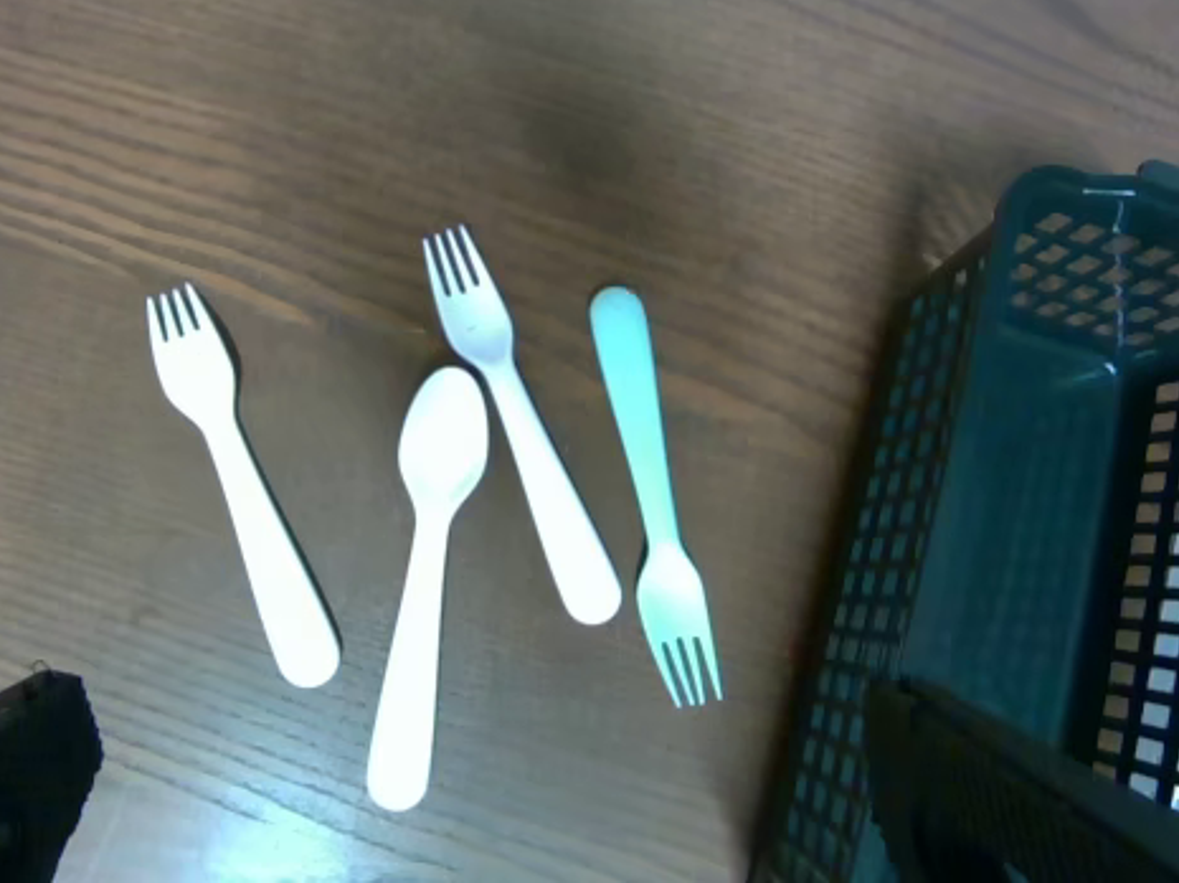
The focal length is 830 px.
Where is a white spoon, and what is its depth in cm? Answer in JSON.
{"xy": [444, 430], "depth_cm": 31.1}
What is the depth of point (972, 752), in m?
0.07
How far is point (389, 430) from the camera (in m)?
0.32
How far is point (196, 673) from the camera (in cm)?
29.8
